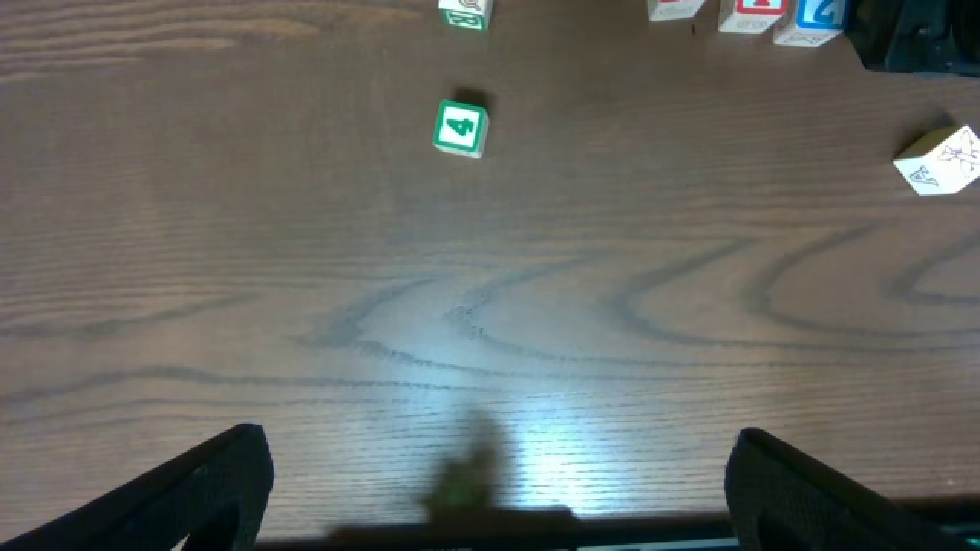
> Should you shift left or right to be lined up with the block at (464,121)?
Left
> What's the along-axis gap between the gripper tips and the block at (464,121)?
About 10.2 inches
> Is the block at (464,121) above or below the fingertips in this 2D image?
Above
